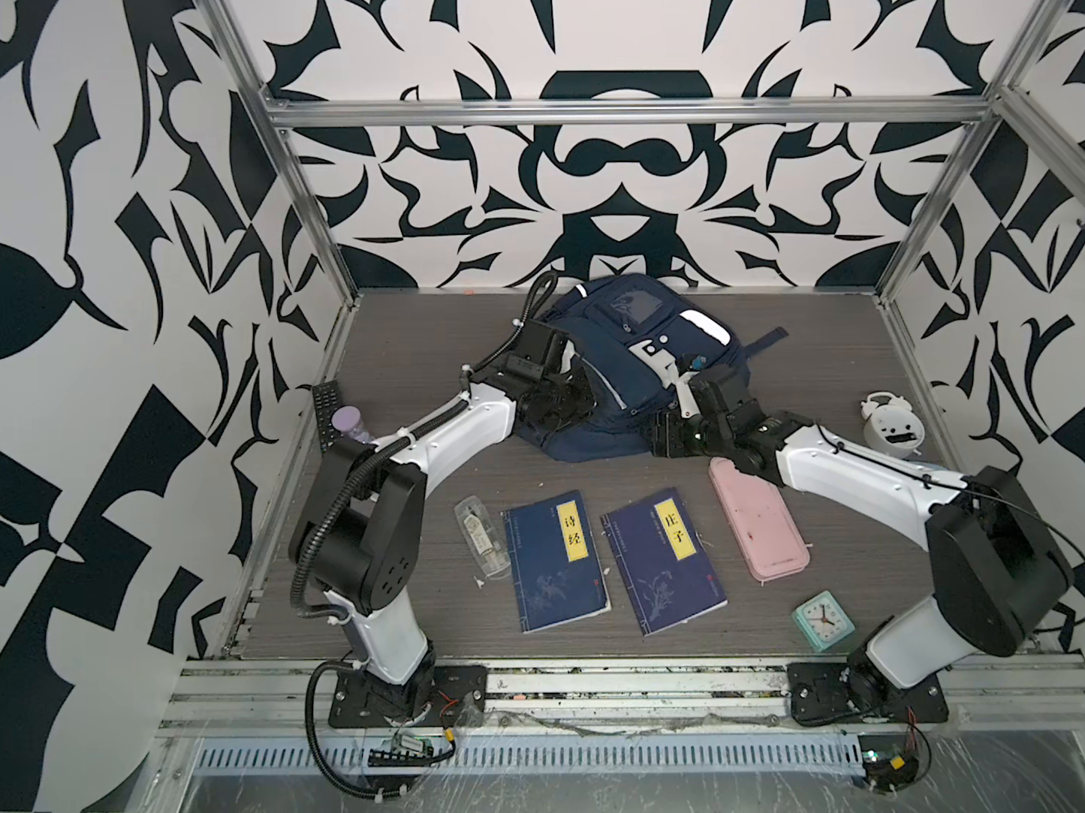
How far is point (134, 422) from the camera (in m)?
0.696
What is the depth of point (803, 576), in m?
0.855
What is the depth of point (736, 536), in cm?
89.2
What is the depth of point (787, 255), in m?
1.228
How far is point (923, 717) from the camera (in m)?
0.740
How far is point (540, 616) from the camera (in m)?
0.815
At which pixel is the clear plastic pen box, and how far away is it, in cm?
(490, 552), 86.6 cm
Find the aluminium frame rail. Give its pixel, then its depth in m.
(219, 694), 0.770 m
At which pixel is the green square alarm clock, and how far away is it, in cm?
(822, 618), 80.4 cm
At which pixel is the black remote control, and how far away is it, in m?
(327, 395), 1.040 m
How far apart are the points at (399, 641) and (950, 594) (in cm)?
53.0
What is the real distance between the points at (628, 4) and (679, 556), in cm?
82.5
